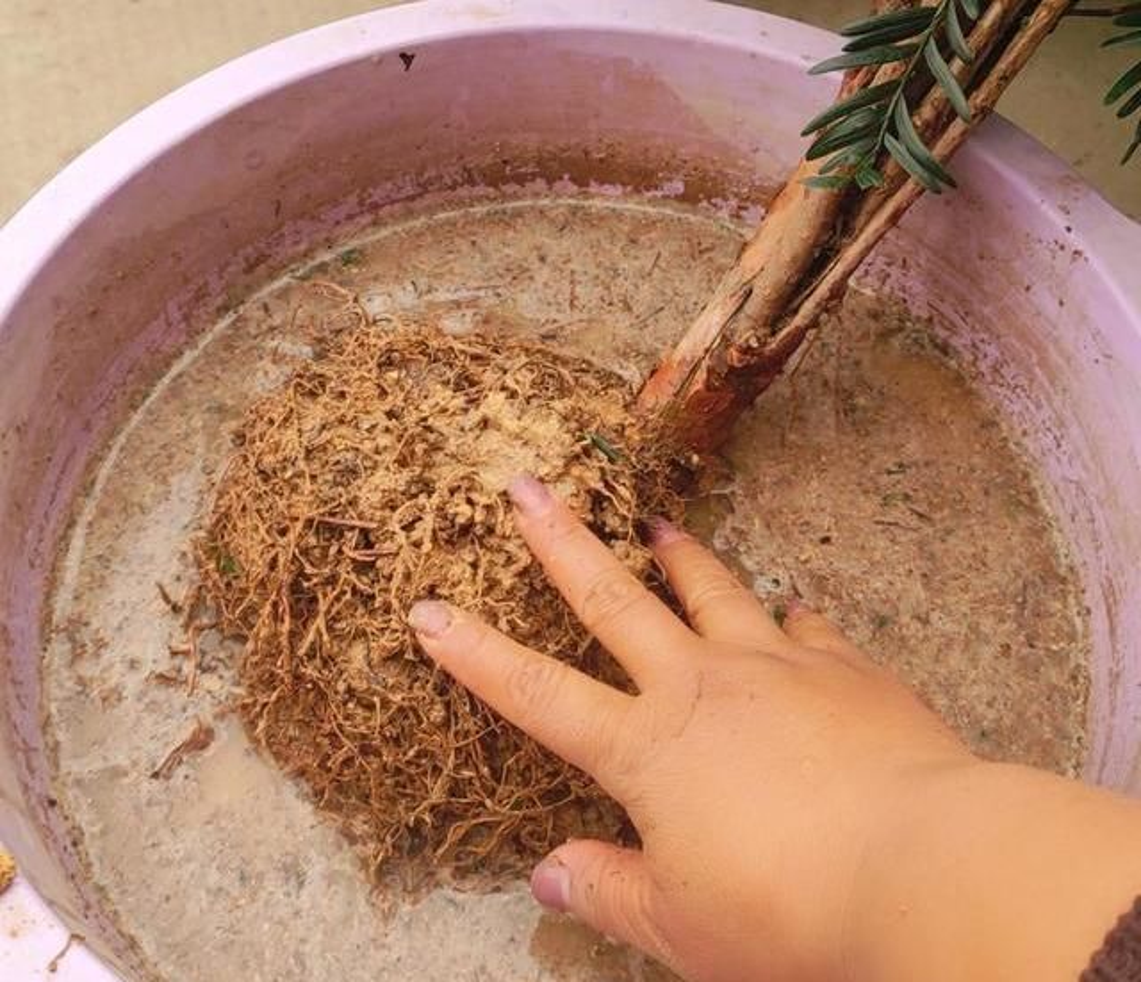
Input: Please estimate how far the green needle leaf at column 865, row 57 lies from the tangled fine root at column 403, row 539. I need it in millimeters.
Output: 181 mm
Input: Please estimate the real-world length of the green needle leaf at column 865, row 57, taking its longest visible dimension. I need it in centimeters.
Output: 3.0 cm
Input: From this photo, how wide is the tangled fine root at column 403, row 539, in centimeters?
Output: 15.7 cm
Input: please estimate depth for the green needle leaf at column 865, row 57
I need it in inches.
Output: 18.6 in
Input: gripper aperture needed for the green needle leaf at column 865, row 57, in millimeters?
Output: 3 mm
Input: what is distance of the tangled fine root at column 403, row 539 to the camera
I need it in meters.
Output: 0.496 m
